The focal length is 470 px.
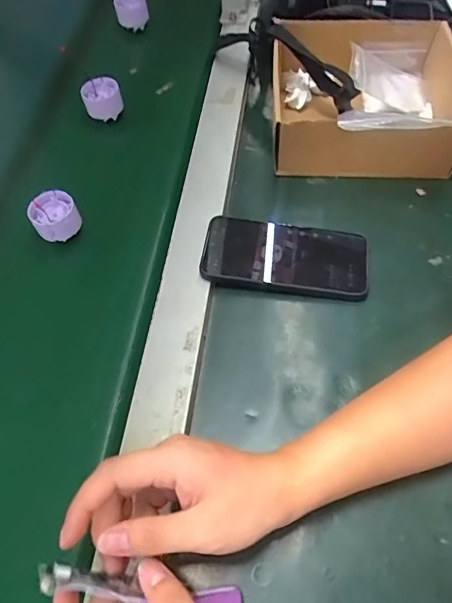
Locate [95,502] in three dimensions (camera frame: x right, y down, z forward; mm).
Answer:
(-78, 120, 276)

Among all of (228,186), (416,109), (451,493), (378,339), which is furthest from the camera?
(416,109)

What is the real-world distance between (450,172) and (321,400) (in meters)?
0.310

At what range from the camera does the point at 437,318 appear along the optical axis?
0.433 meters

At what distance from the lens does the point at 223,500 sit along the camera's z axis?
28.2 cm

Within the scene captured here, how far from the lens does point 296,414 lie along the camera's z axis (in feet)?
1.275

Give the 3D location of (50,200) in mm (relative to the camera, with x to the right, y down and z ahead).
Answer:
(-181, -104, 490)

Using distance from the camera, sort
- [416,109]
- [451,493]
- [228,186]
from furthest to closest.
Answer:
[416,109] → [228,186] → [451,493]

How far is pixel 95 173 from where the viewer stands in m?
0.602

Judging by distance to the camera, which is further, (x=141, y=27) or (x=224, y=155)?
(x=141, y=27)

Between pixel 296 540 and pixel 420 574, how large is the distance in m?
0.090

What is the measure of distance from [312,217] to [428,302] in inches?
5.69

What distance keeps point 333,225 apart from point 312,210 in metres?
0.028

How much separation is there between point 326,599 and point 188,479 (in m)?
0.138

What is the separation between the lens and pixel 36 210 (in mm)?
477

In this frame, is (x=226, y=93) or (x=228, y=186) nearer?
(x=228, y=186)

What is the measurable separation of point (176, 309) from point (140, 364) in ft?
0.207

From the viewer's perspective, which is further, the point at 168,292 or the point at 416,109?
the point at 416,109

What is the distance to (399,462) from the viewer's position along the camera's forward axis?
0.324 meters

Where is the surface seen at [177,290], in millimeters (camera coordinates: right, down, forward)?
(-47, -10, 456)

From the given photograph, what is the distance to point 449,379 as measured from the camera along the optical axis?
1.083 feet

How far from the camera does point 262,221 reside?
484 mm

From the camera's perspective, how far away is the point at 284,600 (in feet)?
1.034
